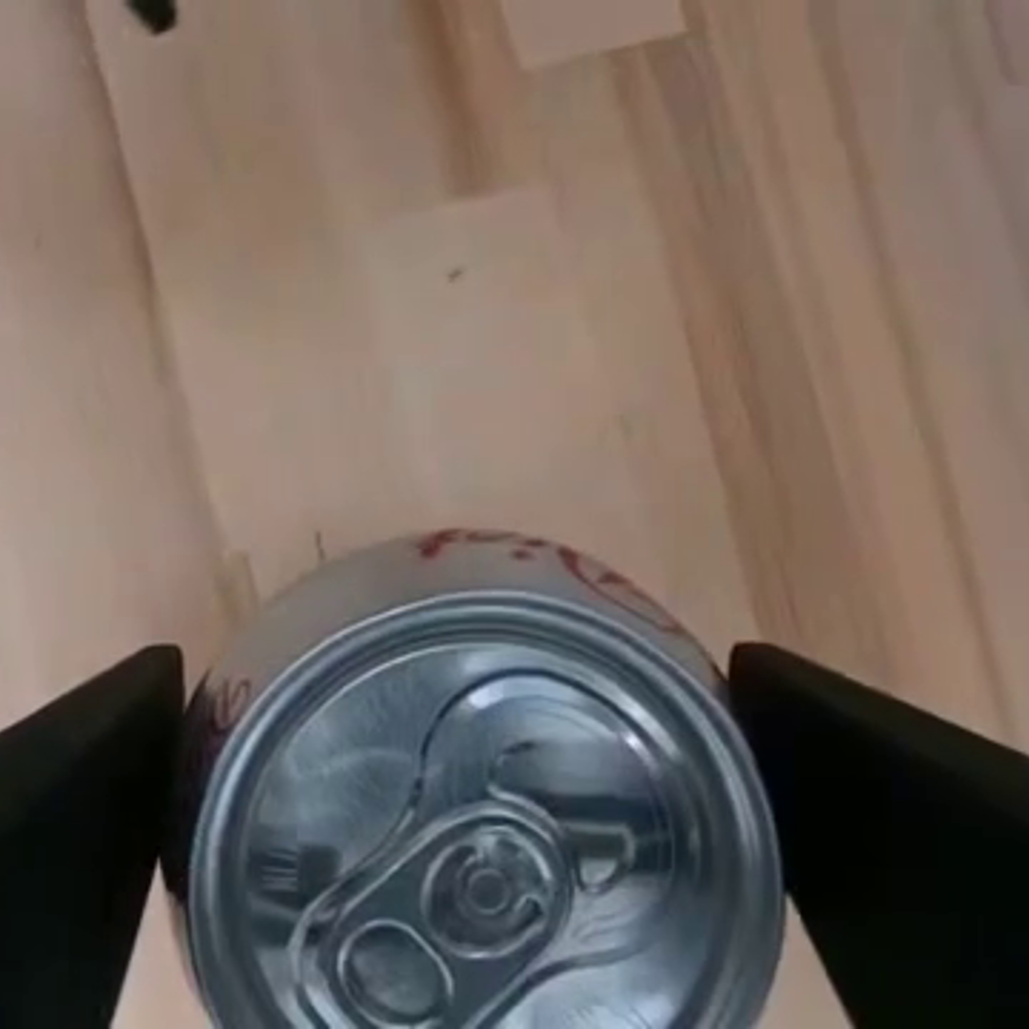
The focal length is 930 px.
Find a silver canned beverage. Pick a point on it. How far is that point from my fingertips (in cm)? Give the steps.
Where the fingertips would meet: at (472, 677), depth ≈ 10.9 cm
Silver canned beverage: at (475, 841), depth ≈ 8.7 cm
Forward = object depth - fingertip depth = 8.7 - 10.9 = -2.2 cm
Right of the fingertips ≈ -0.2 cm
Down from the fingertips ≈ 1.2 cm
Straight-line distance = sqrt(forward^2 + right^2 + down^2) = sqrt((-2.2)^2 + (-0.2)^2 + 1.2^2) = 2.5 cm
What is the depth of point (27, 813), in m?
0.07
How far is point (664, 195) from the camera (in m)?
0.21
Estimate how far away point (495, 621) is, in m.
0.09
